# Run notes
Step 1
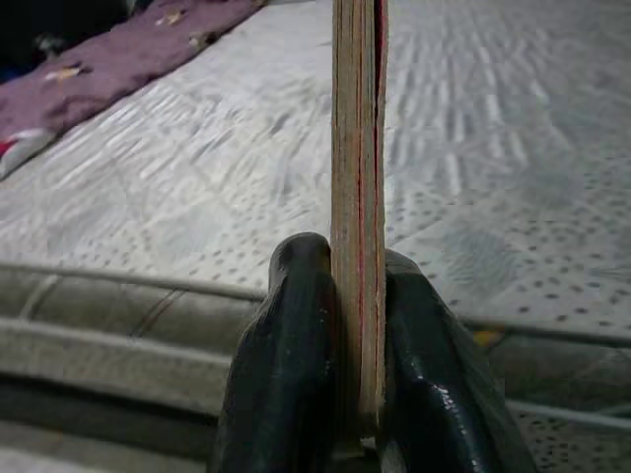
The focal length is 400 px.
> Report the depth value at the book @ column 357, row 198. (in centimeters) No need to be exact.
7 cm
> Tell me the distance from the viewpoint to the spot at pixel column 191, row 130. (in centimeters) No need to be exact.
69 cm
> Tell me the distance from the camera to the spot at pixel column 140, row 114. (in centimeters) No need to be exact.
78 cm
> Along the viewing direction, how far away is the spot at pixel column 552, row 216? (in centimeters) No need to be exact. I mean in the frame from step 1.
41 cm
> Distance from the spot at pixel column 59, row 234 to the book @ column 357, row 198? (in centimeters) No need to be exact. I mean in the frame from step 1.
54 cm
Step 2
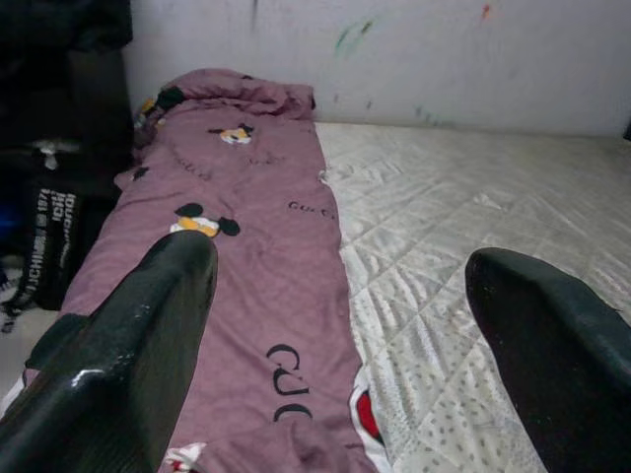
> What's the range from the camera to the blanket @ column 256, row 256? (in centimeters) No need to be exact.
69 cm
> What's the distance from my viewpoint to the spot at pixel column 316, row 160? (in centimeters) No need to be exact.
105 cm
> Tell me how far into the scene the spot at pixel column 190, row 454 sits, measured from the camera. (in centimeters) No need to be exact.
33 cm
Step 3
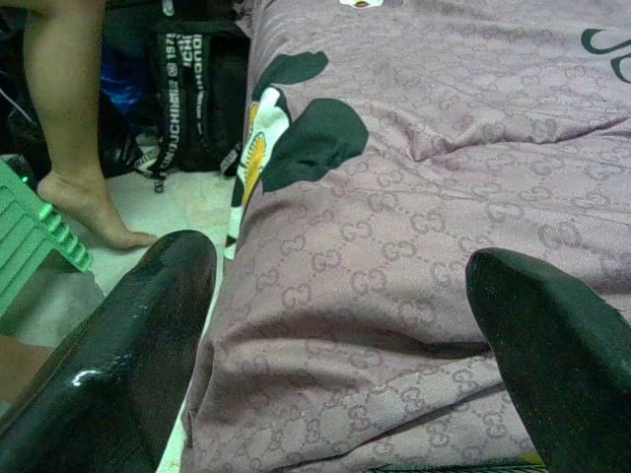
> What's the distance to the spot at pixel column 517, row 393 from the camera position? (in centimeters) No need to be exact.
8 cm
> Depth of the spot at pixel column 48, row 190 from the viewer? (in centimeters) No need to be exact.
79 cm
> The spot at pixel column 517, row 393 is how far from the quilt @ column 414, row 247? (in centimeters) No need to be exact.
11 cm
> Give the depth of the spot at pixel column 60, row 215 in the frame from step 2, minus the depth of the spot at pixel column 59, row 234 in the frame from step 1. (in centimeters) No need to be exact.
49 cm
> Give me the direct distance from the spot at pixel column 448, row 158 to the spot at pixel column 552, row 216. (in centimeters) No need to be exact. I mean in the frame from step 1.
15 cm
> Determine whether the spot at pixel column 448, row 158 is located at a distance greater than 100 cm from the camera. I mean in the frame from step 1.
no
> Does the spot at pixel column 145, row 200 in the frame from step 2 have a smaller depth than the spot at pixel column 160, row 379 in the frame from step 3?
no
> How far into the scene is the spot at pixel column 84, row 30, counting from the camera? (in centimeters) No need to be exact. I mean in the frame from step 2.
87 cm
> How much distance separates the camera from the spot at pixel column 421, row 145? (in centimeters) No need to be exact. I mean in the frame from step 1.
55 cm
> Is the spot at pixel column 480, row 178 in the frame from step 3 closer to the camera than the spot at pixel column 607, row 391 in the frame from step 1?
yes
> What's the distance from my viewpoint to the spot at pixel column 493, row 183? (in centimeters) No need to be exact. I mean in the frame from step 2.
111 cm
